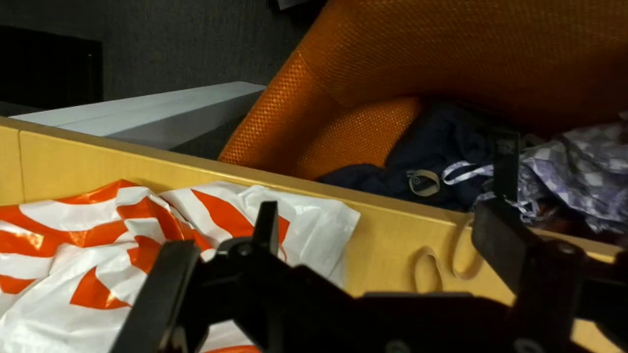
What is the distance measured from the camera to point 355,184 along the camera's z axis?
1.928 feet

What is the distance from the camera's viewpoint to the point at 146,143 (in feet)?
1.537

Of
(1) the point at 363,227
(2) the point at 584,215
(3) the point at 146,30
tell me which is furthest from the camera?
(3) the point at 146,30

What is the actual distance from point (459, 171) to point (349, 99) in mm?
200

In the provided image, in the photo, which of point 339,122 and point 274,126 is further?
point 339,122

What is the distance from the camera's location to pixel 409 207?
0.312m

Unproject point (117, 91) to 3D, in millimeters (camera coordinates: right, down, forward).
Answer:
(-601, -262, 1110)

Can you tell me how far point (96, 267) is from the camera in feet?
0.824

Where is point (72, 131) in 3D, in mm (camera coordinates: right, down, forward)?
(-240, -46, 358)

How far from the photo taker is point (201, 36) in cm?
102.8

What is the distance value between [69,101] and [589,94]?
4.337 feet

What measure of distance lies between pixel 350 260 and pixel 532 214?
33.2cm

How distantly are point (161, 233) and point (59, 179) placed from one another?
15.3 cm

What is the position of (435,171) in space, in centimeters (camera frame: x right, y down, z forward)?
(18.2, -0.7, 53.6)

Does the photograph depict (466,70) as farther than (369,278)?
Yes

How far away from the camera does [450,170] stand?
522 mm

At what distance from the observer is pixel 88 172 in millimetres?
344

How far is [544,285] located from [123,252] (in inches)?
9.95

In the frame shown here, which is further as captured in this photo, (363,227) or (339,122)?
(339,122)

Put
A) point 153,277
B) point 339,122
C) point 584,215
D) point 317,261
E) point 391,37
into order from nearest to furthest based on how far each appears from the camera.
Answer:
point 153,277 → point 317,261 → point 391,37 → point 584,215 → point 339,122

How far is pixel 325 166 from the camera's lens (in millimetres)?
620

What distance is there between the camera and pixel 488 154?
50.4 centimetres

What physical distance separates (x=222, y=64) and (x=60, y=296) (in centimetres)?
89.8
